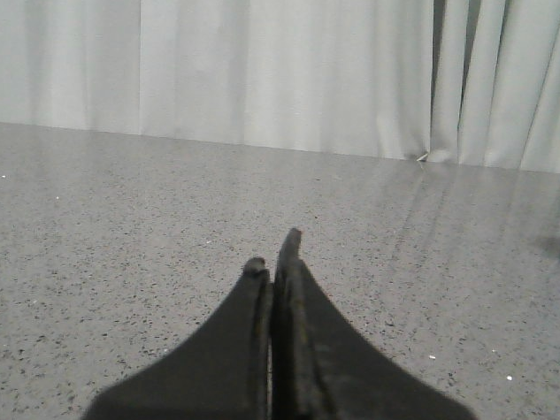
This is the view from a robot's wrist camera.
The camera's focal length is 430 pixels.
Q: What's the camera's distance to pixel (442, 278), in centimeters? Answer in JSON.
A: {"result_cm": 37.2}
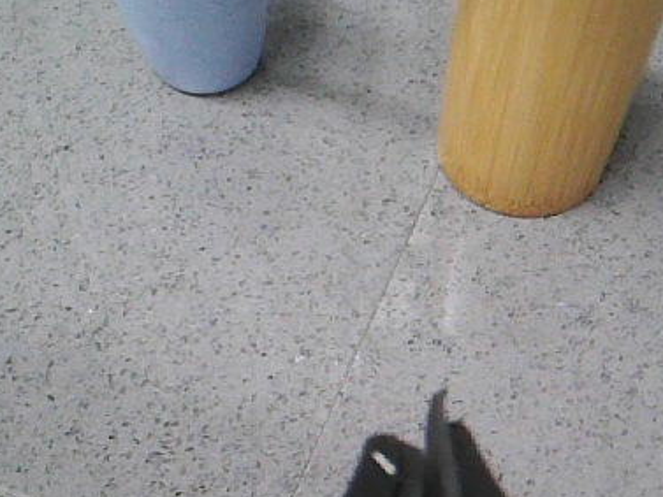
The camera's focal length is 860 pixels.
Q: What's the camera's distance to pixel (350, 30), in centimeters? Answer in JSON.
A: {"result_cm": 46.3}
